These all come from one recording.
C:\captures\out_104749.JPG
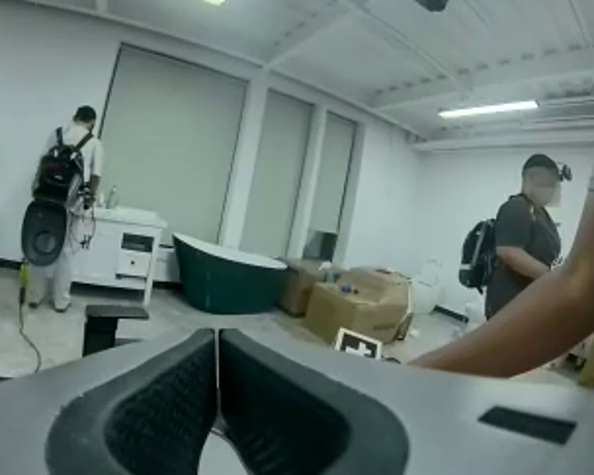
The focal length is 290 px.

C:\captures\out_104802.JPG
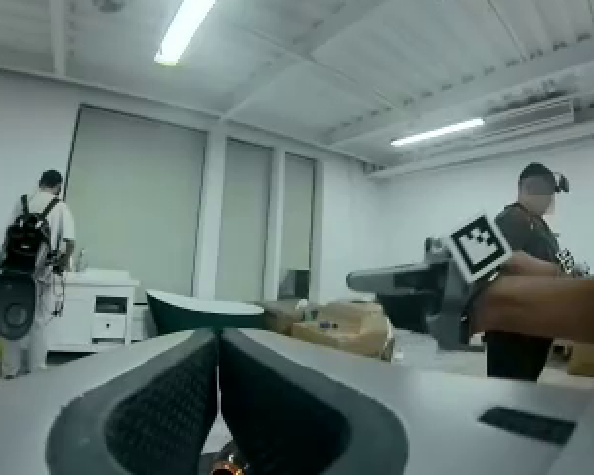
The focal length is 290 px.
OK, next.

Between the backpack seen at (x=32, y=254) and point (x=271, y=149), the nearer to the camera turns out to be the backpack seen at (x=32, y=254).
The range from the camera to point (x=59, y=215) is 1.69 m.
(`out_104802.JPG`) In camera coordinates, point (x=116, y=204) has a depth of 2.77 m.
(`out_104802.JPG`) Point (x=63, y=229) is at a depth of 1.71 m.
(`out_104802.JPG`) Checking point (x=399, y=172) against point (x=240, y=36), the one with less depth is point (x=240, y=36).
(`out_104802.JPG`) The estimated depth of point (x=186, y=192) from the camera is 3.32 m.
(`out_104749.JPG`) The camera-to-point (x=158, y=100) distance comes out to 2.72 m.
